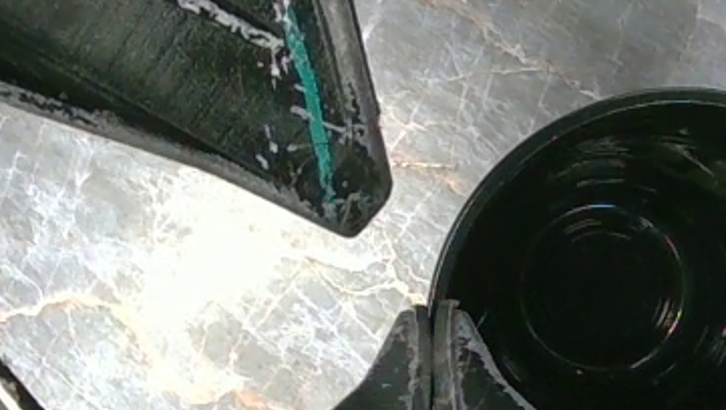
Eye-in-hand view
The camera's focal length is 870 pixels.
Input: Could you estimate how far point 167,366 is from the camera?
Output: approx. 12.4in
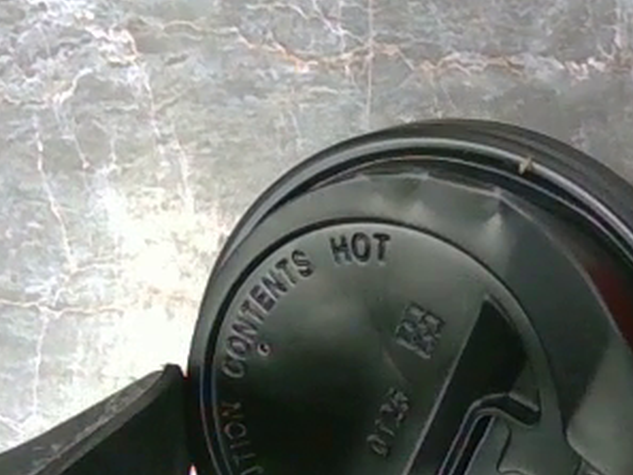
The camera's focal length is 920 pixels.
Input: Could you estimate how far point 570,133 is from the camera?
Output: approx. 8.9in
